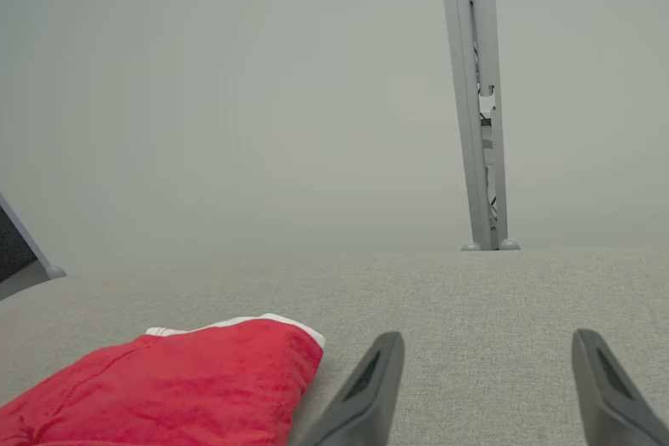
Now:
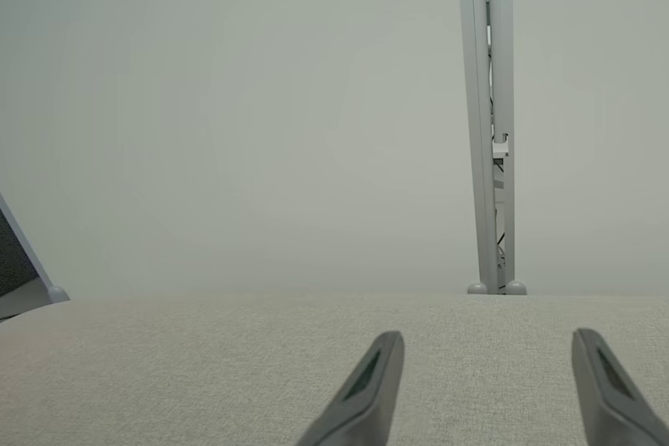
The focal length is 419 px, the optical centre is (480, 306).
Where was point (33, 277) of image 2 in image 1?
[32, 260]
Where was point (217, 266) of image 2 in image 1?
[211, 239]
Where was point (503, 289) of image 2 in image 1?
[496, 248]
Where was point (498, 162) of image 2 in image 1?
[486, 122]
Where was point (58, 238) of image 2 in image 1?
[52, 219]
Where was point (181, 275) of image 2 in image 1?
[176, 250]
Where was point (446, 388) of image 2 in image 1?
[435, 338]
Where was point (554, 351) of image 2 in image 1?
[541, 300]
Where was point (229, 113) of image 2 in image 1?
[210, 80]
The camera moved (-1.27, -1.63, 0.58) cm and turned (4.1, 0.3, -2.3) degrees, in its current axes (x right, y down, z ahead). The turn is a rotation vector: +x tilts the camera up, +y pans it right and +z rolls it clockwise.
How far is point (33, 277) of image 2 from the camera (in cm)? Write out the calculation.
Match in image 1: (32, 260)
Lens distortion: too large to triangulate
Depth ≈ 161.1 cm
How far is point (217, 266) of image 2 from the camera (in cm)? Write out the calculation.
Match in image 1: (211, 239)
Lens distortion: small
Corrected for the turn = (211, 239) rotated by (-4.1, -0.3, 2.3) degrees = (213, 259)
Shift in y = 259 − 266 = -7 px, too small to triangulate
Depth ≈ 84.2 cm
